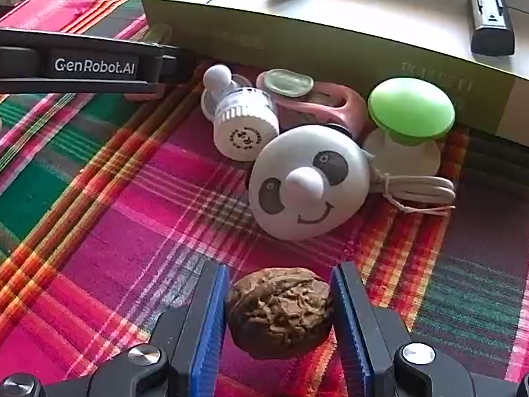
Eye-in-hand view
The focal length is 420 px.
When handing tools across in bottom-to-top image order, which of the walnut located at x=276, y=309 or the round white toy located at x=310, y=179 passes over last?
The round white toy
Would the box located at x=383, y=9 appear on the left or right if this photo were shown mirrored?
Left
